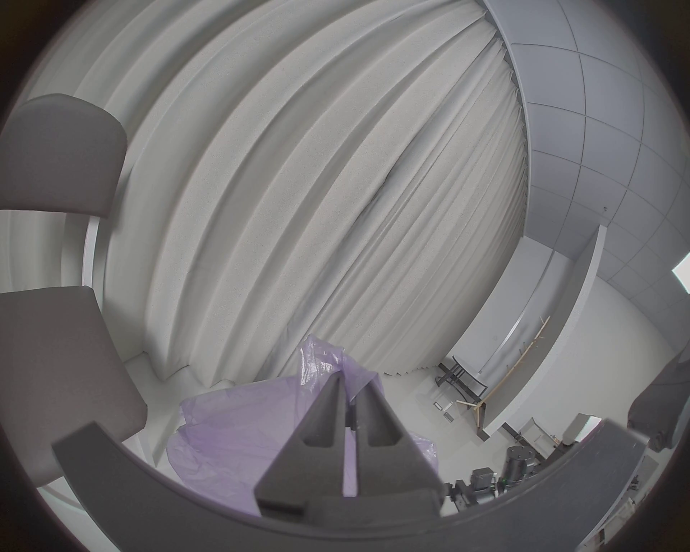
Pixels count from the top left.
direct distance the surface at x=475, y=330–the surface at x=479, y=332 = 8 centimetres
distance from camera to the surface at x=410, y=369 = 203 centimetres
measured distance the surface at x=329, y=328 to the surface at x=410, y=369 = 166 centimetres
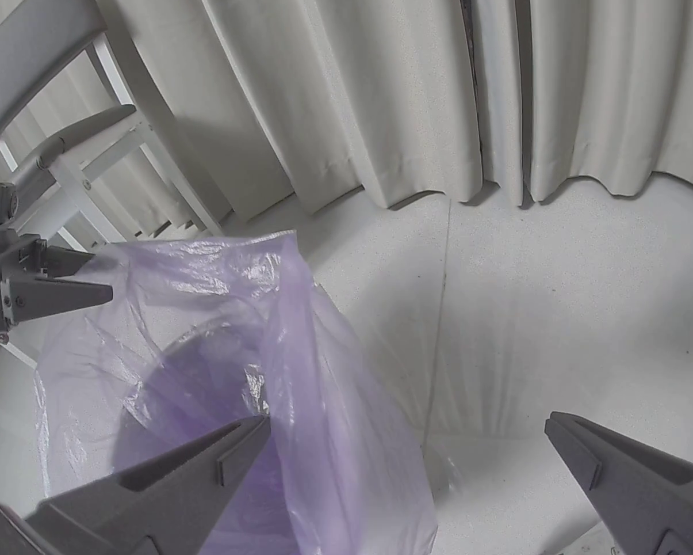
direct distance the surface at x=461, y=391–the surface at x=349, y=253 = 35 centimetres
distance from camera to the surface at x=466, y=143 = 47 centimetres
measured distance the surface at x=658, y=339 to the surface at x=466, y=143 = 45 centimetres
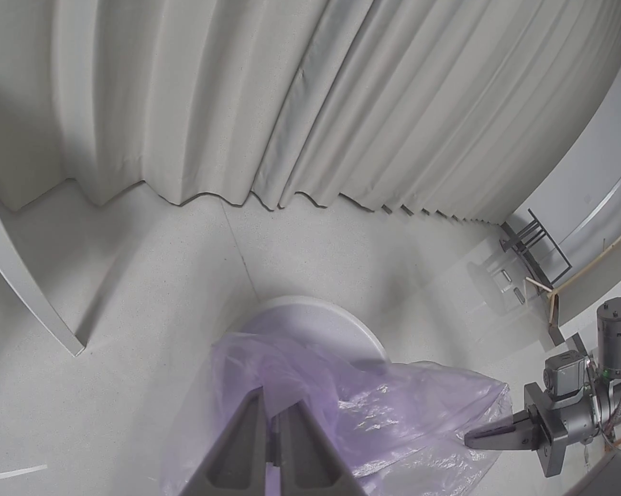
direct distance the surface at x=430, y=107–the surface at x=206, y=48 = 72 centimetres
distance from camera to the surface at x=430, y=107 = 76 centimetres
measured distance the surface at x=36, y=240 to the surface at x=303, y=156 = 70 centimetres
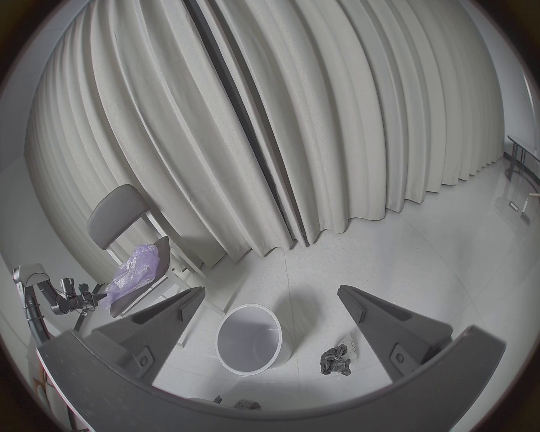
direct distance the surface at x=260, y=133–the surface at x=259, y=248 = 63 centimetres
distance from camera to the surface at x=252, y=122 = 49 centimetres
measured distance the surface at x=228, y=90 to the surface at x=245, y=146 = 25 centimetres
